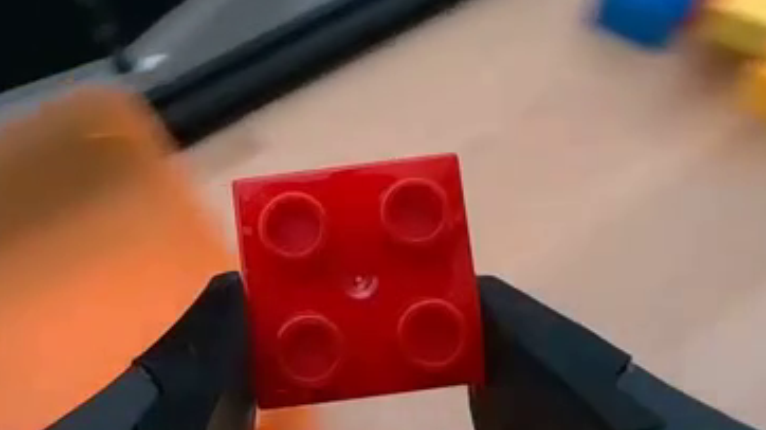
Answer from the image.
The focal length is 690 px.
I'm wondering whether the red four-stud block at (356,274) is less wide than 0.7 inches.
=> No.
